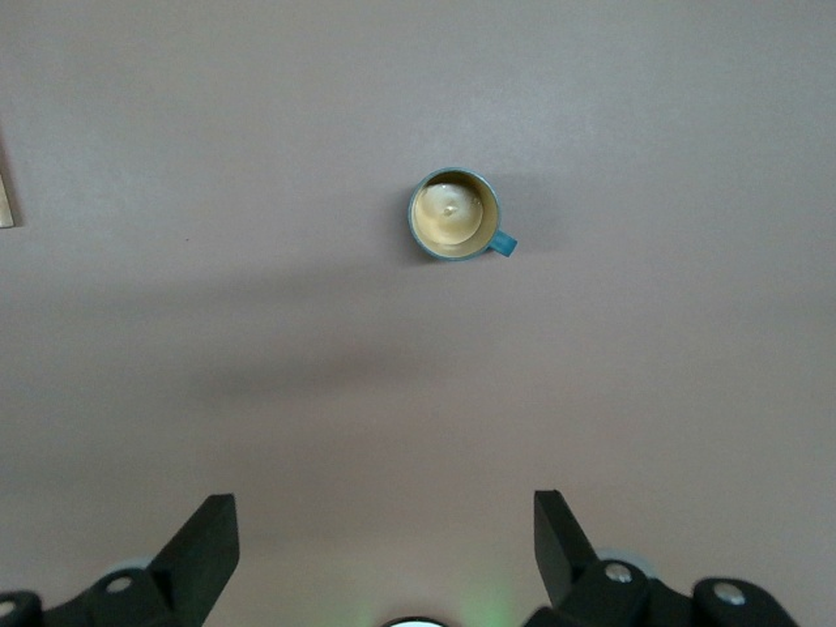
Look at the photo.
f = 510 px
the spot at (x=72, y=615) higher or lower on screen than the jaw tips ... lower
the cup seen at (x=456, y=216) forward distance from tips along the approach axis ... 394 millimetres
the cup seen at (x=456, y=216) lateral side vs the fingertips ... right
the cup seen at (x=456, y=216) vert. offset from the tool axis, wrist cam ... up by 121 millimetres
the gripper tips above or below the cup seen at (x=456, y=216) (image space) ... below
